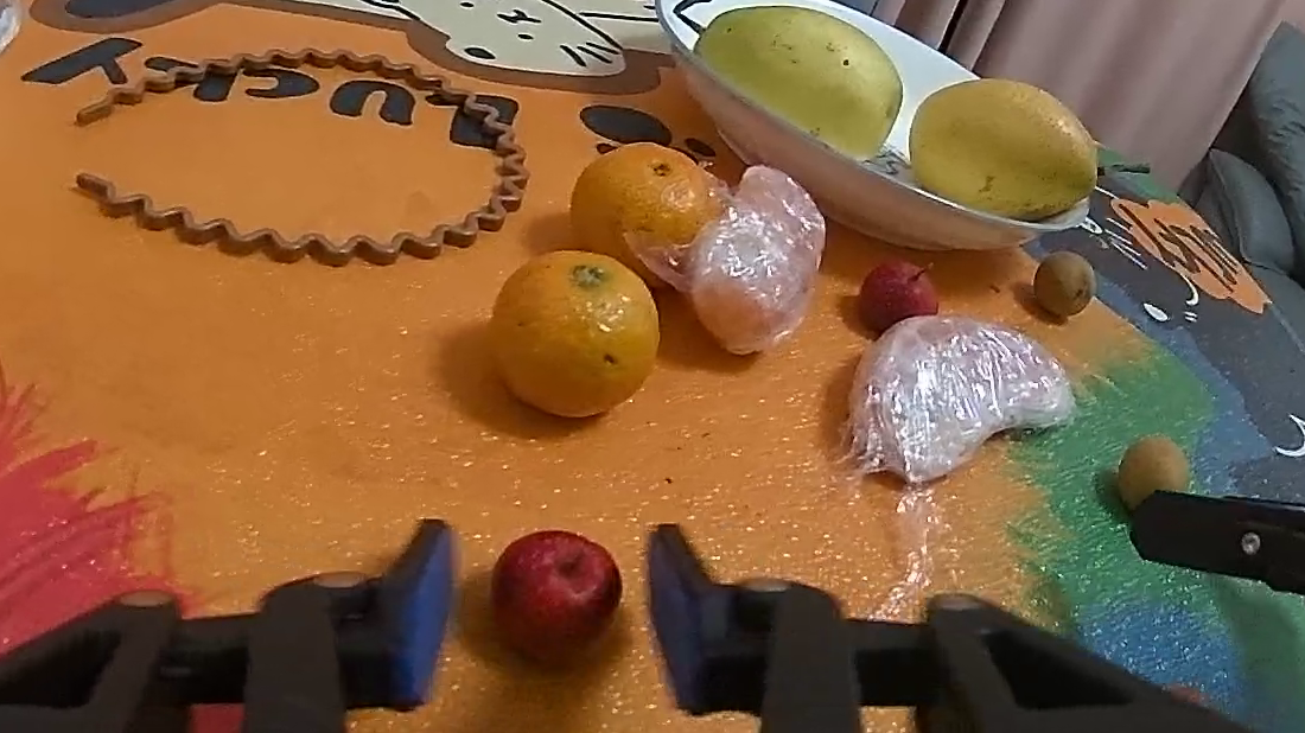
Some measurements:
How broad is the small red fruit, in centimetres?
Answer: approx. 2.4 cm
